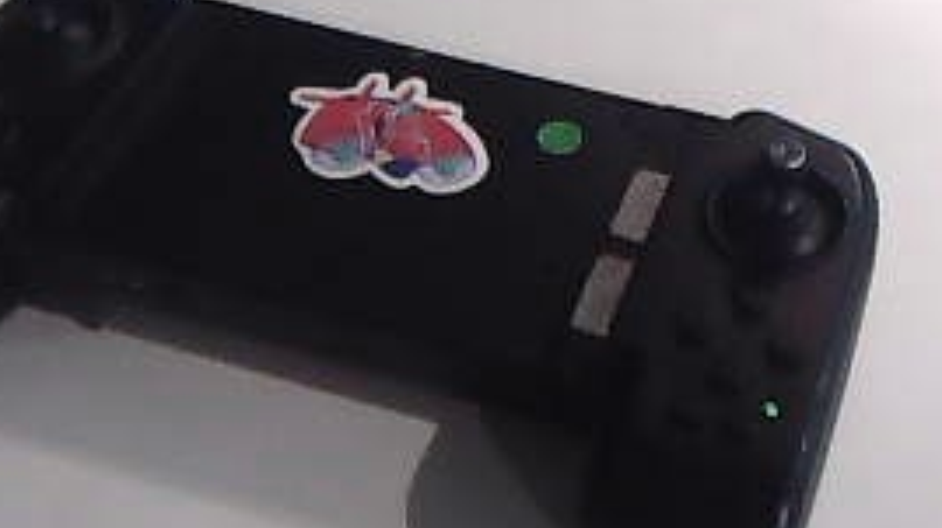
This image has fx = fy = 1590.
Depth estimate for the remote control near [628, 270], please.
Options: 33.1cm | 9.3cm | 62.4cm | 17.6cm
33.1cm
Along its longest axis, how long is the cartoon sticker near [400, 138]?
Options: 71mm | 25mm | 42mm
42mm
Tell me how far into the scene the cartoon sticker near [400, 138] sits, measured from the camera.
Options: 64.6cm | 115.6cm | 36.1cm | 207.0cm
36.1cm
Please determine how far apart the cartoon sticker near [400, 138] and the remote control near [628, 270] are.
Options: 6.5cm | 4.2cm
6.5cm
